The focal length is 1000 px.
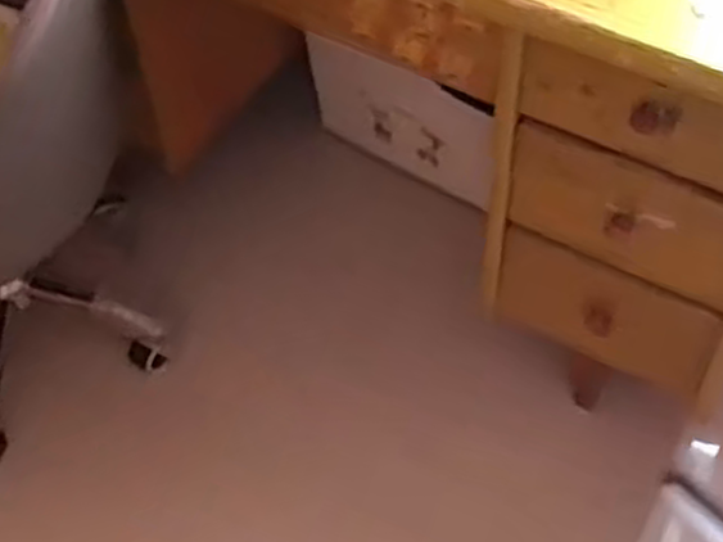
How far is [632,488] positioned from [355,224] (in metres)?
0.642

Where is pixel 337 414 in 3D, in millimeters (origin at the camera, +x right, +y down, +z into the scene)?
(-36, 236, 1730)

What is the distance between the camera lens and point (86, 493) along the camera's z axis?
5.263ft

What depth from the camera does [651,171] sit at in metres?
1.082

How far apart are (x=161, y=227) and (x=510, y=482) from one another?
2.308 feet

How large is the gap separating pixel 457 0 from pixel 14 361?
3.069ft

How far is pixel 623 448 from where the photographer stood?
158.1 cm

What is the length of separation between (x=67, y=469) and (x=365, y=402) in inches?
18.65

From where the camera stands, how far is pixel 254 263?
1.732 metres

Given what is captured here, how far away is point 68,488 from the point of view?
62.90 inches

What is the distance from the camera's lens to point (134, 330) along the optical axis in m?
1.602

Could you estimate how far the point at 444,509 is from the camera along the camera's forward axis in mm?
1683

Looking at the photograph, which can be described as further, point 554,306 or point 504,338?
point 504,338

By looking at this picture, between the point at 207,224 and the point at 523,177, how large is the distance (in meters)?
0.653

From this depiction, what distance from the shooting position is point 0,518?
5.178ft

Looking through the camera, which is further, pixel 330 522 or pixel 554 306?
pixel 330 522

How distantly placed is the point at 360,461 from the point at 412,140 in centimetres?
55.7

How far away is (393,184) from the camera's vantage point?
5.885ft

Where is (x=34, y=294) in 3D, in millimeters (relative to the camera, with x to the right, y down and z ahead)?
(-486, 30, 1571)

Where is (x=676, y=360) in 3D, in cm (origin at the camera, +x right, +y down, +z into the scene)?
(40.7, 11.4, 127.2)
